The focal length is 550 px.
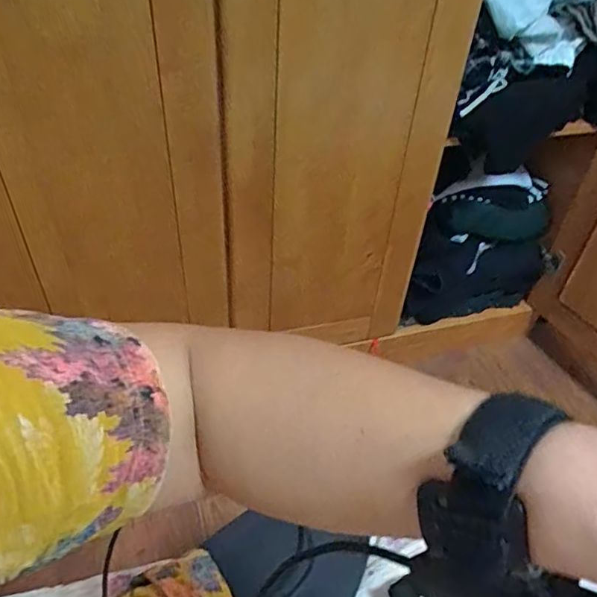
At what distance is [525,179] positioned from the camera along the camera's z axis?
47.42 inches

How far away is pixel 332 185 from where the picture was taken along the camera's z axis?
0.933m

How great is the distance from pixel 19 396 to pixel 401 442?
0.134 metres

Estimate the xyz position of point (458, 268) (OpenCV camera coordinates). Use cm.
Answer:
(36.4, -6.8, 124.0)

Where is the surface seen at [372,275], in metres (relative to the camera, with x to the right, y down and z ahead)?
(0.147, -0.046, 1.090)

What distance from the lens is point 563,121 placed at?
1.035 meters

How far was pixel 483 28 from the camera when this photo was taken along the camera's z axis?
86.9 cm

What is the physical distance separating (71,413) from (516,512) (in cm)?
15.6

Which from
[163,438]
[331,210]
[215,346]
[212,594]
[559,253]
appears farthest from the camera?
[559,253]

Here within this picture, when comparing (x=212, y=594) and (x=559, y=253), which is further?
(x=559, y=253)

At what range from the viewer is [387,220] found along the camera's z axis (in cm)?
101.4

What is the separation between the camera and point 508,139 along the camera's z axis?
103.9cm

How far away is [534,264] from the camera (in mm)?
1262

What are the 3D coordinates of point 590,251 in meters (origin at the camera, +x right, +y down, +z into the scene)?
(0.620, -0.100, 1.157)

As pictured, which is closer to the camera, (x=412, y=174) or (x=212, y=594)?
(x=212, y=594)

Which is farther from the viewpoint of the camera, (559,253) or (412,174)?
(559,253)

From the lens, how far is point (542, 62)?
3.204 ft

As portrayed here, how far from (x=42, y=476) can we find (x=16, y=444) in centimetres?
1.7

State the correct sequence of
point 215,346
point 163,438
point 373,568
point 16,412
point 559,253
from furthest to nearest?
point 559,253, point 373,568, point 215,346, point 163,438, point 16,412

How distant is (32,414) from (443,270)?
113.2 centimetres

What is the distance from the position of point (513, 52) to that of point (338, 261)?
471 millimetres

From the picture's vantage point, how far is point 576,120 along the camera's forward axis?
3.382ft

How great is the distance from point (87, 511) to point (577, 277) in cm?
122.4
